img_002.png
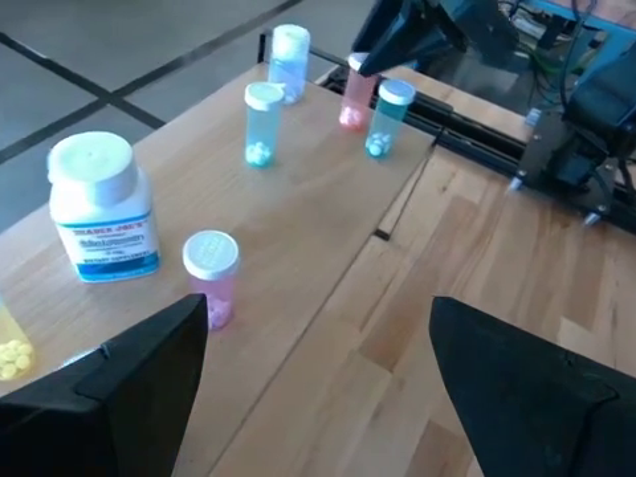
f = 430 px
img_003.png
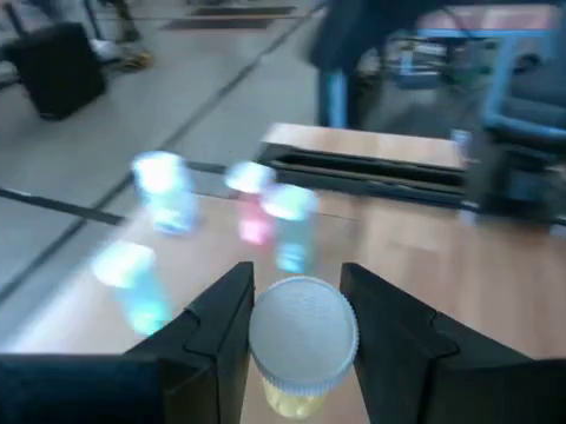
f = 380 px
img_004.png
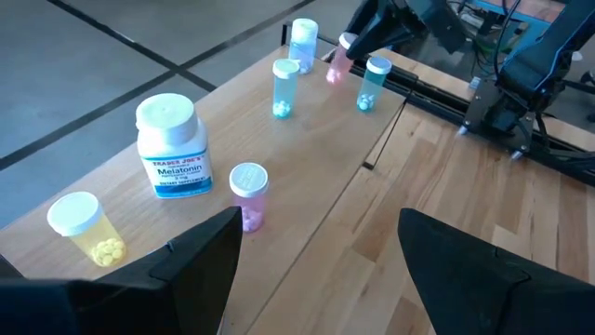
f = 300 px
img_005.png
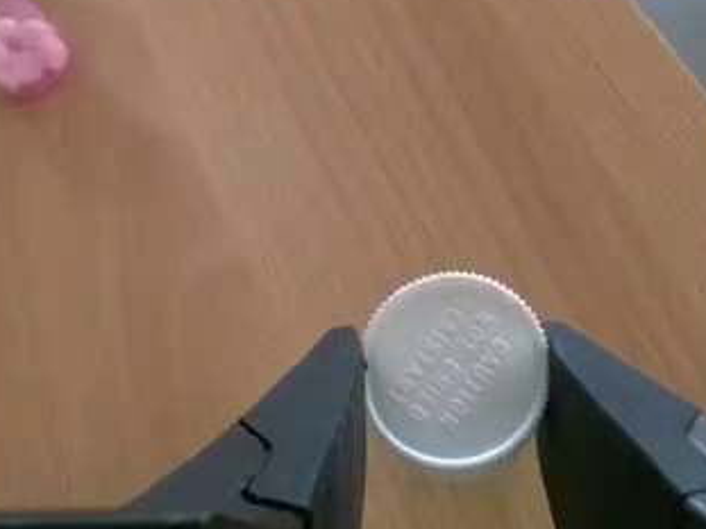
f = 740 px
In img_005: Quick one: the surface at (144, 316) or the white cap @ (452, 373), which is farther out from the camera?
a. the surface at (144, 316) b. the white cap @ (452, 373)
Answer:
a. the surface at (144, 316)
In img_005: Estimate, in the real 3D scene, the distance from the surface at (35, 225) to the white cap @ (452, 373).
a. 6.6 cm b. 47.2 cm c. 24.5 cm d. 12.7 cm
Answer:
d. 12.7 cm
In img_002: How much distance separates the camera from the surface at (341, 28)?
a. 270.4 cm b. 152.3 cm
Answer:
a. 270.4 cm
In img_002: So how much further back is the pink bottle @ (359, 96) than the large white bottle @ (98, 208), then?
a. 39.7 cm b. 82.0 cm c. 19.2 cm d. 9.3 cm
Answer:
c. 19.2 cm
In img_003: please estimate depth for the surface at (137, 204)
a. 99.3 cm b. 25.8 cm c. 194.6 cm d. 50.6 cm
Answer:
c. 194.6 cm
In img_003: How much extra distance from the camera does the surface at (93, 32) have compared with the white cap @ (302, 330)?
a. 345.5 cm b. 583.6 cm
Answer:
a. 345.5 cm
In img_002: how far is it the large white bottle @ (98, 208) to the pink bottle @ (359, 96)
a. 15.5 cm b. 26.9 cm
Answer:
b. 26.9 cm
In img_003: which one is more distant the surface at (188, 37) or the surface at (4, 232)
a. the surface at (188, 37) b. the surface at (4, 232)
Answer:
a. the surface at (188, 37)
